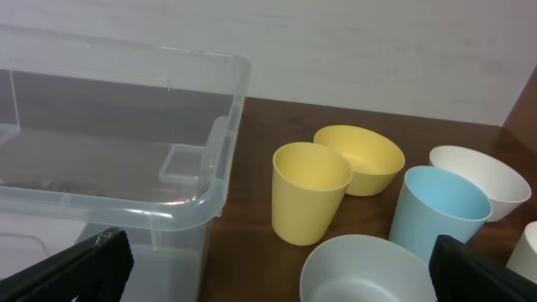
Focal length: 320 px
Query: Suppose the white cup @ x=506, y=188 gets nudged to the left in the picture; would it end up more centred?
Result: yes
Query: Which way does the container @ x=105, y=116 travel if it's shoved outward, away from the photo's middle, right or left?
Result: left
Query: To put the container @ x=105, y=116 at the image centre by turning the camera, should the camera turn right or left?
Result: left
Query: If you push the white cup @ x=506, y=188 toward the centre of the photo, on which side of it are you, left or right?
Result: right
